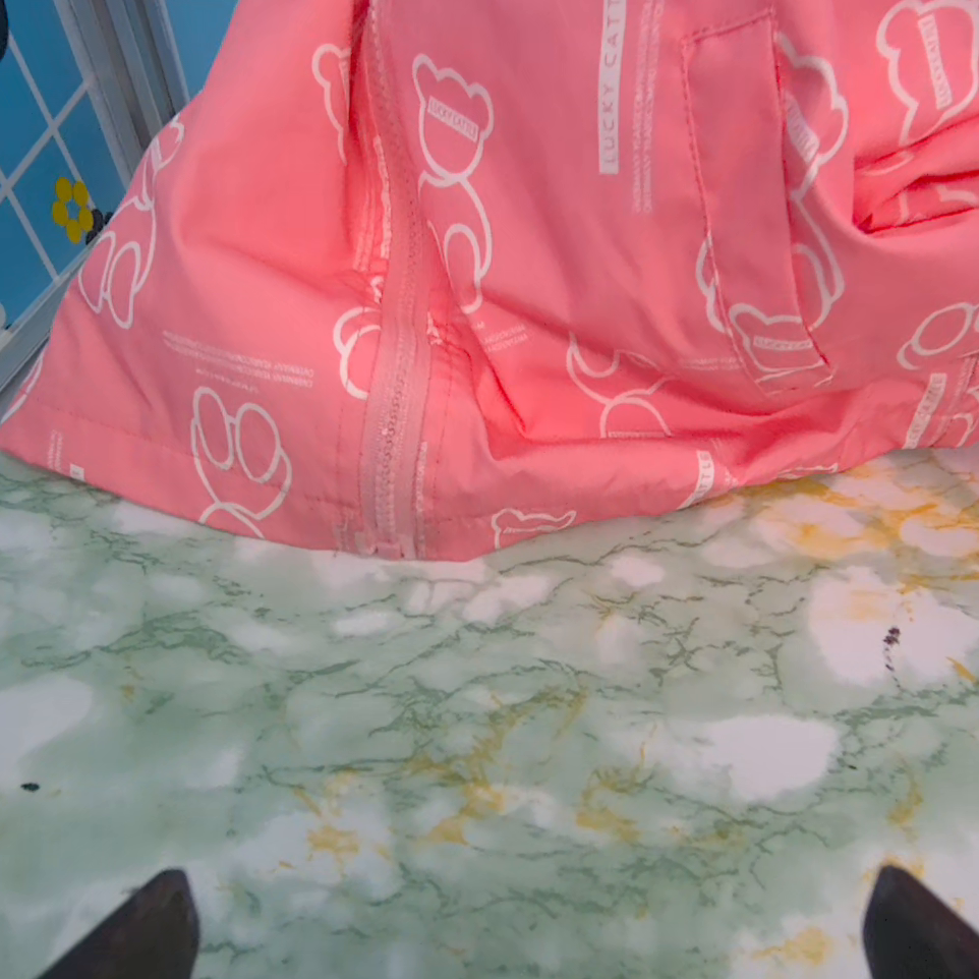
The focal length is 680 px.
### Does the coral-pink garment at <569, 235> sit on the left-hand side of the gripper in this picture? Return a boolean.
False

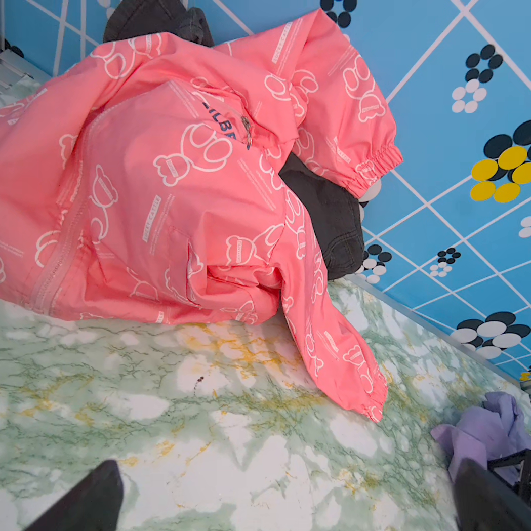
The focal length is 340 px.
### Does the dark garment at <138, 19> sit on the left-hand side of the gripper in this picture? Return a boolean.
True

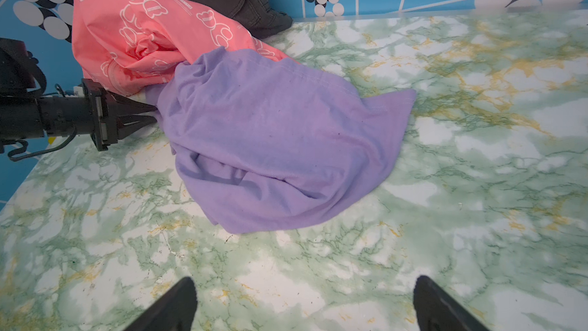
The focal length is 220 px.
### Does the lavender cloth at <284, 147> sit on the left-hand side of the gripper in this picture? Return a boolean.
True

